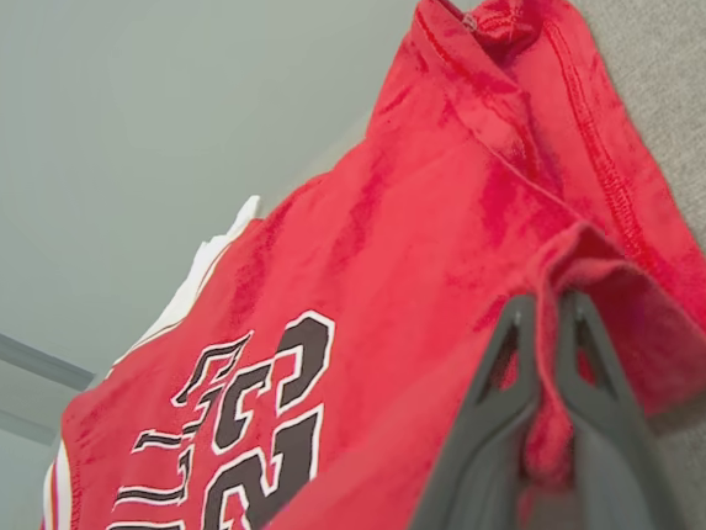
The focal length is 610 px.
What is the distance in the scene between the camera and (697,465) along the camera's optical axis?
11.7 cm

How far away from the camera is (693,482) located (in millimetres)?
116

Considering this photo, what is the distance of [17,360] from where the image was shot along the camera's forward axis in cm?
109.6

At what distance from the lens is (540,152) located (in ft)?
0.635

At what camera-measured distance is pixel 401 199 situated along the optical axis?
231 mm

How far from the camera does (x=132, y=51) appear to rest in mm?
705

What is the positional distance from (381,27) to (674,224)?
1.889 ft

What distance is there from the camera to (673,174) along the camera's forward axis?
15.6 centimetres

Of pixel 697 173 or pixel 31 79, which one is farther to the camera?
pixel 31 79

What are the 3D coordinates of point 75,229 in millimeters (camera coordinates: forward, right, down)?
(892, -343, -45)

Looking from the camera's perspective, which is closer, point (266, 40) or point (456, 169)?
point (456, 169)

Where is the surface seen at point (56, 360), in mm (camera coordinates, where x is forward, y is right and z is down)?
(1100, -451, 150)

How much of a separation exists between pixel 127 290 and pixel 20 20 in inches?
15.49

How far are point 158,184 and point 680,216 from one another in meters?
0.761

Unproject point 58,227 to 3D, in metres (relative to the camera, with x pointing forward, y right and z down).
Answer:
(0.891, -0.363, -0.048)

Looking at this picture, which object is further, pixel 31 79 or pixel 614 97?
pixel 31 79

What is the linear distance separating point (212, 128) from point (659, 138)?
0.661 meters

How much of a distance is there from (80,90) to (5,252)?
11.74 inches

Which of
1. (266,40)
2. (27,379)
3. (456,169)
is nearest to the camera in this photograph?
(456,169)

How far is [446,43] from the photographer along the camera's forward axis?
0.239m

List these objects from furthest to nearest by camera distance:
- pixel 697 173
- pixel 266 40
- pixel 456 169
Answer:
1. pixel 266 40
2. pixel 456 169
3. pixel 697 173

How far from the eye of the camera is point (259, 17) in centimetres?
66.7

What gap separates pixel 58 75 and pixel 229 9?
0.203 metres
